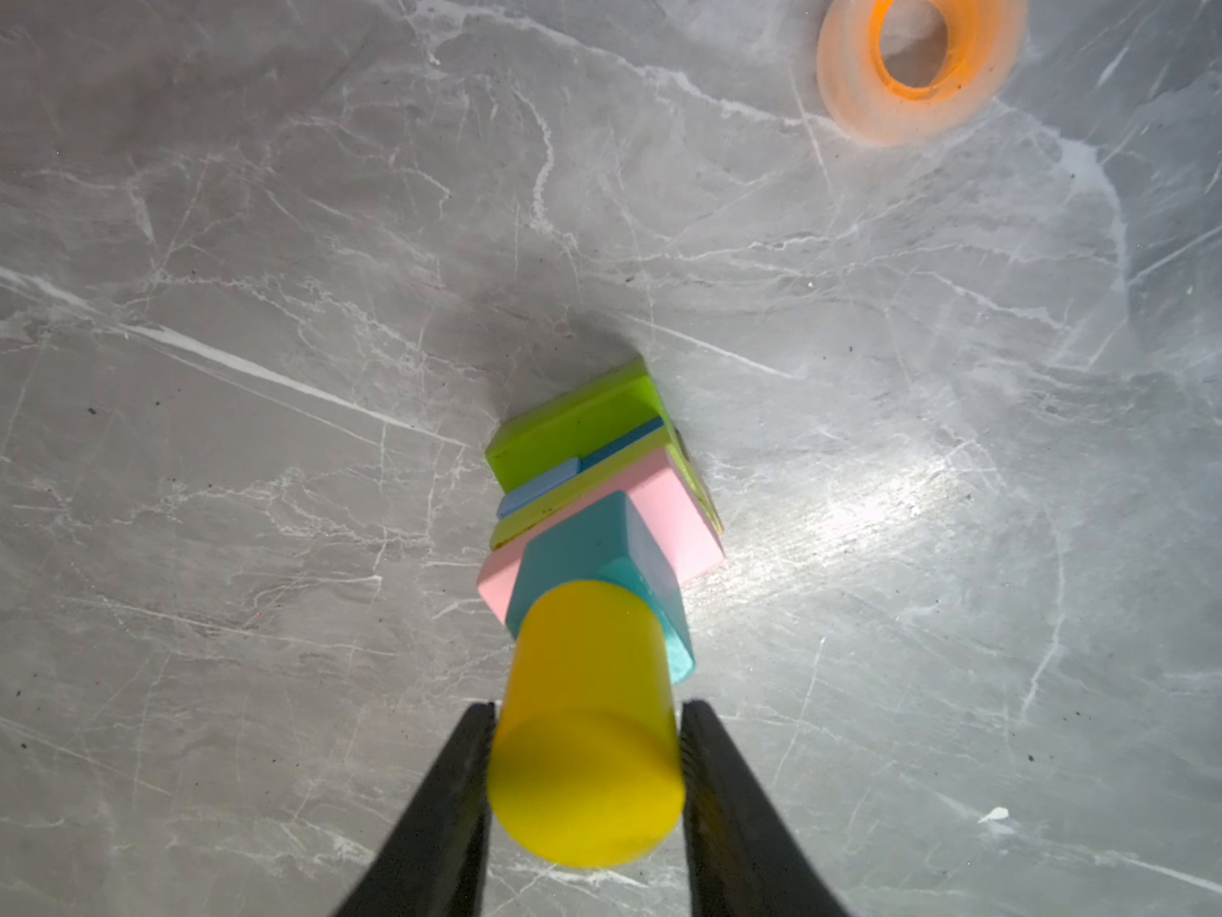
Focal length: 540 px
What's the grasp width for the yellow cylinder? Answer in mm. 28 millimeters
the depth at the yellow cylinder? Answer in mm. 81 millimeters
